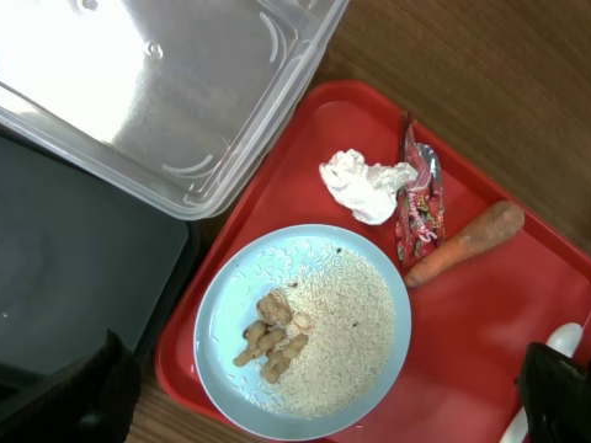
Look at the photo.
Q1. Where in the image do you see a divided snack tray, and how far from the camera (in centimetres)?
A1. No divided snack tray in view

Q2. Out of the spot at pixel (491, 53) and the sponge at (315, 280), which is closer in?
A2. Can't see any sponge

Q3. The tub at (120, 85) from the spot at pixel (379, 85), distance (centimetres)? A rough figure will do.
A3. 21

